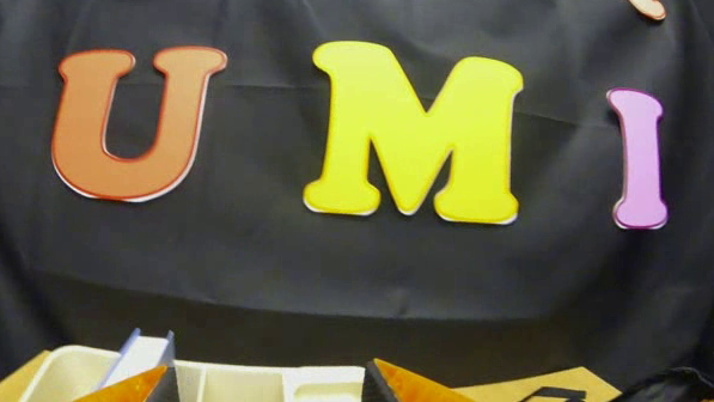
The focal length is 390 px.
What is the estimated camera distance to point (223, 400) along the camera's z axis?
308mm

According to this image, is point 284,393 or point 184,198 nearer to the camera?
point 284,393

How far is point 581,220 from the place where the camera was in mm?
563

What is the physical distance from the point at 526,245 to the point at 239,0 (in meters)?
0.645

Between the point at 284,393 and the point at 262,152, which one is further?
the point at 262,152

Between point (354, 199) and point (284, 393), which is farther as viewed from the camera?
point (354, 199)

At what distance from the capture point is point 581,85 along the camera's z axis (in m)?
0.563

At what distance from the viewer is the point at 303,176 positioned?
0.534 metres

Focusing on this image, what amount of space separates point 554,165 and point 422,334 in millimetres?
378

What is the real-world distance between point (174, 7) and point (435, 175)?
520 millimetres

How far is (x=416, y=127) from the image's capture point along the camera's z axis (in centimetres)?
55.6

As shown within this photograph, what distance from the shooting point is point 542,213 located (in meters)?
0.578

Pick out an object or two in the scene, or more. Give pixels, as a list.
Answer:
- book (148, 357)

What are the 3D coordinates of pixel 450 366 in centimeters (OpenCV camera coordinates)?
(17.3, 31.5, 58.0)

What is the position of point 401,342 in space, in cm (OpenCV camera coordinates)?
(7.8, 24.9, 55.5)

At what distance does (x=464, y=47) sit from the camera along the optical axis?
1.850 feet

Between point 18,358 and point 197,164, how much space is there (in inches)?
22.80

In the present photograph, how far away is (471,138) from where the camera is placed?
56.9 centimetres
